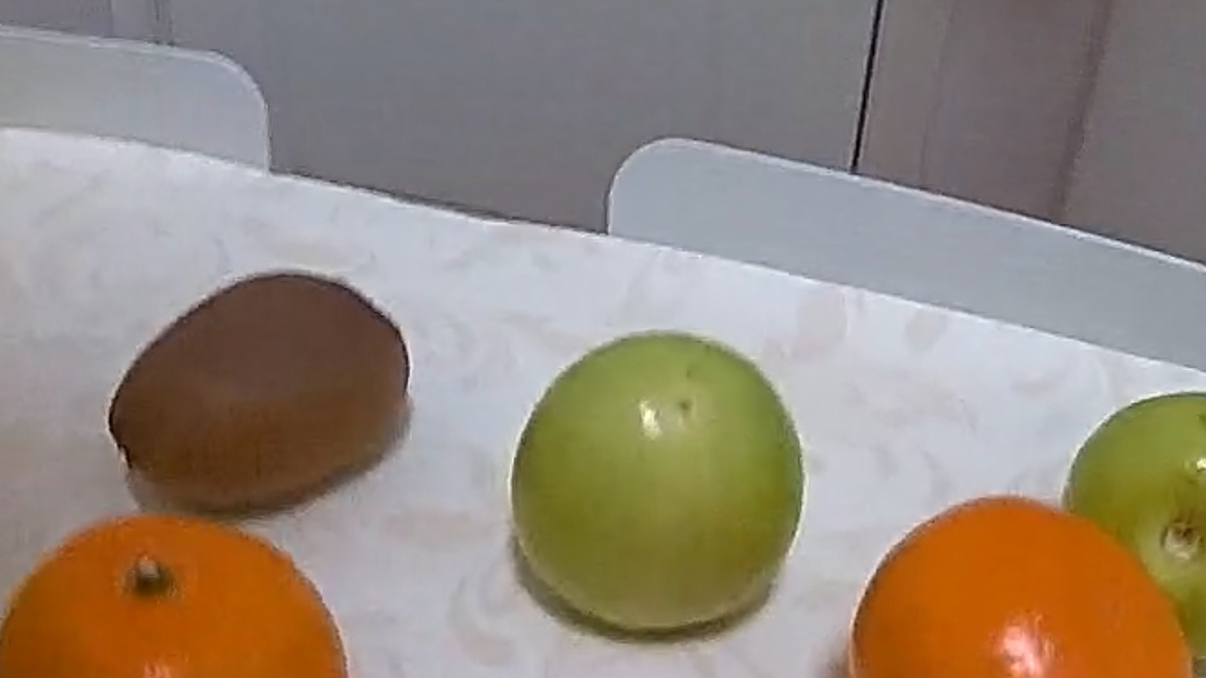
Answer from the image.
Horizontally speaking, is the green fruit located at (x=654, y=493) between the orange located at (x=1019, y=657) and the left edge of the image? yes
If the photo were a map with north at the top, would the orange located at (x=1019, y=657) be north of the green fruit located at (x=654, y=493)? no
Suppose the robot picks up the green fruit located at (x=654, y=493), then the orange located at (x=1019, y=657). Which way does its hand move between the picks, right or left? right
